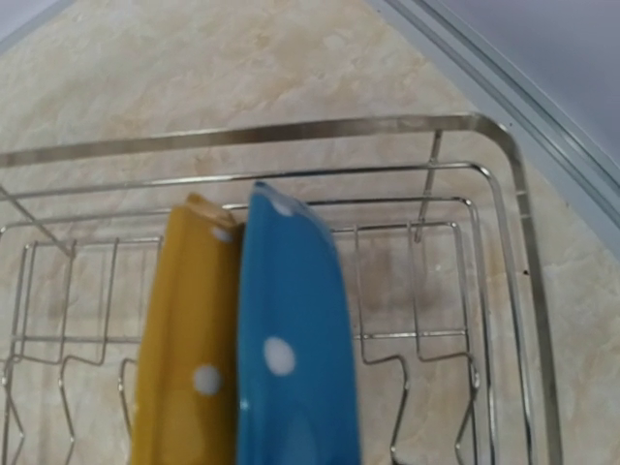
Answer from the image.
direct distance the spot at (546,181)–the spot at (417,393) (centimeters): 16.1
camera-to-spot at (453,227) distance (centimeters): 30.2
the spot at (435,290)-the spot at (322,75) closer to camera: spot at (435,290)
